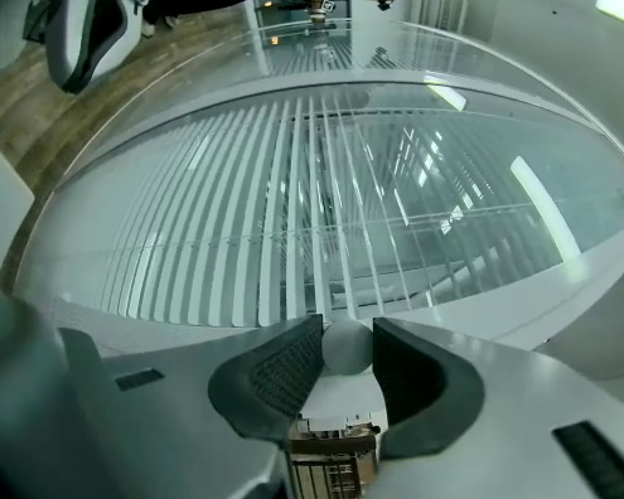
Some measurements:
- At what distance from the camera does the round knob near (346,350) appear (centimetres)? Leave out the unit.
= 11
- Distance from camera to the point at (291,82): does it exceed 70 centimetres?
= nope
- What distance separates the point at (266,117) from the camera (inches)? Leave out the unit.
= 11
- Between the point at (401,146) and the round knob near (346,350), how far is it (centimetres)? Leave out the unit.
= 25
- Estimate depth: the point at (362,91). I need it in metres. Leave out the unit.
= 0.27
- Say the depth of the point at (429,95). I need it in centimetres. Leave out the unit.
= 25
